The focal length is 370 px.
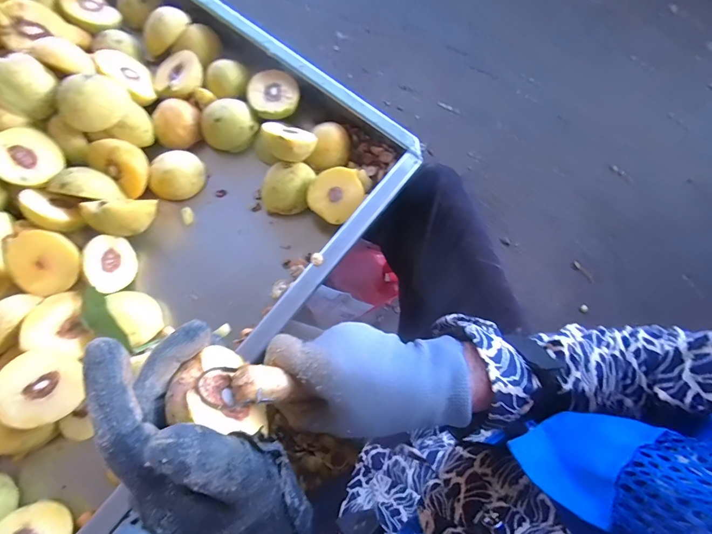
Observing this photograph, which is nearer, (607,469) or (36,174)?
(607,469)

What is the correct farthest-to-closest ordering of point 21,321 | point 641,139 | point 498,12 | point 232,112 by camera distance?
1. point 498,12
2. point 641,139
3. point 232,112
4. point 21,321

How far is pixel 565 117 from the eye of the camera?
0.916 metres

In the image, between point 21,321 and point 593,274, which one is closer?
point 21,321

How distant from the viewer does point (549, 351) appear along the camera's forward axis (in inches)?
10.91

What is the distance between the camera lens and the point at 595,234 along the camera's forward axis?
862mm

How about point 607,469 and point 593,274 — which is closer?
point 607,469

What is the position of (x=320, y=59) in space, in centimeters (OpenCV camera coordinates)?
(-9.6, -56.7, 101.6)

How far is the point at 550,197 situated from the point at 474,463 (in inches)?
30.07

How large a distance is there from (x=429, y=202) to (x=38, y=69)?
460mm

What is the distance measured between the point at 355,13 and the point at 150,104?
2.540ft

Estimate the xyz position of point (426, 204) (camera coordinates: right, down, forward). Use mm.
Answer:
(87, -77, 456)

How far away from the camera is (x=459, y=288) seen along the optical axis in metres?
0.464

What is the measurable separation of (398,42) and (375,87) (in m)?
0.145

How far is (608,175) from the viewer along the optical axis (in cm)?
89.1

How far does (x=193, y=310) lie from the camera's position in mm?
434

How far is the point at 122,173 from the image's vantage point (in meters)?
0.434

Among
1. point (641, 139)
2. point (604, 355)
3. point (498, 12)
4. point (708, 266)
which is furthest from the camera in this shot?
point (498, 12)

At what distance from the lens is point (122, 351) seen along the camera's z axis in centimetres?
18.6

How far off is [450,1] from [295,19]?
43.6 cm

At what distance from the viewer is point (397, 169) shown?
43.4 centimetres

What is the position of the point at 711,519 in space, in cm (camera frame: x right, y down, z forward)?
(15.3, 10.9, 16.1)

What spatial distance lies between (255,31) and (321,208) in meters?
0.259
